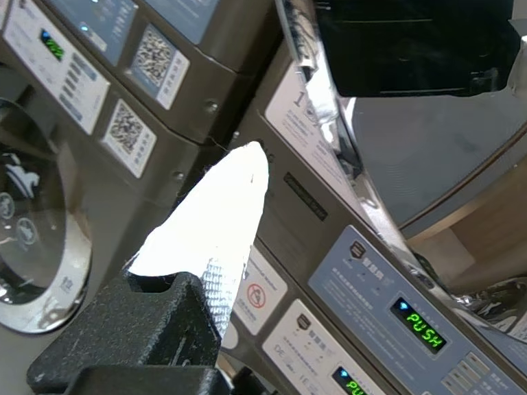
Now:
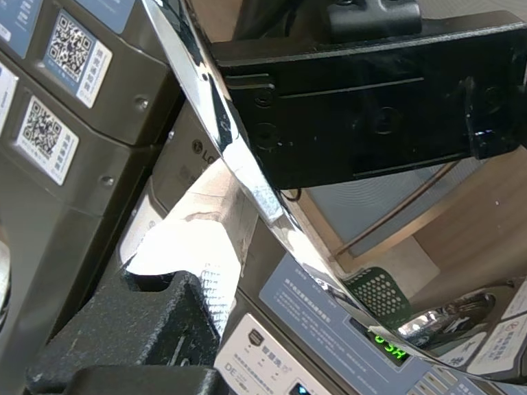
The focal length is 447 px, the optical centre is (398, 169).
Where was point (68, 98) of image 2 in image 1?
[149, 101]
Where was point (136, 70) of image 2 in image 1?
[208, 77]
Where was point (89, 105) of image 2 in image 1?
[167, 107]
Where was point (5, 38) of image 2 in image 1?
[102, 48]
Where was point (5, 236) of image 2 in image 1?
[85, 225]
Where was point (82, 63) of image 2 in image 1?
[163, 70]
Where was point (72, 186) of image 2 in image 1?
[148, 179]
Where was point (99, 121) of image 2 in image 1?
[174, 121]
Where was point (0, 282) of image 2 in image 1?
[82, 264]
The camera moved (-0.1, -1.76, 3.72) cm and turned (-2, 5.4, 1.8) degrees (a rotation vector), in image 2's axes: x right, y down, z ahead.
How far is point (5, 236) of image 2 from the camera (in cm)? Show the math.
Same point in image 1: (85, 225)
Lens distortion: too large to triangulate
Depth by eye ≈ 67.6 cm
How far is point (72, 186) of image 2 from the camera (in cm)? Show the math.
Same point in image 1: (148, 179)
Lens distortion: small
Corrected for the turn = (148, 179) rotated by (2, -5.4, -1.8) degrees = (90, 173)
Disparity in x = 90 − 72 = 18 px
Pixels from centre = 90 − 398 = -308 px
Depth = (focal length × move right − pixels from centre × move ahead) ÷ disparity = (447 × (-0.1) − (-308) × 3.72) ÷ 18 = (-44.7 − (-1145.76)) ÷ 18 = 1101.06 ÷ 18 = 61.2 cm
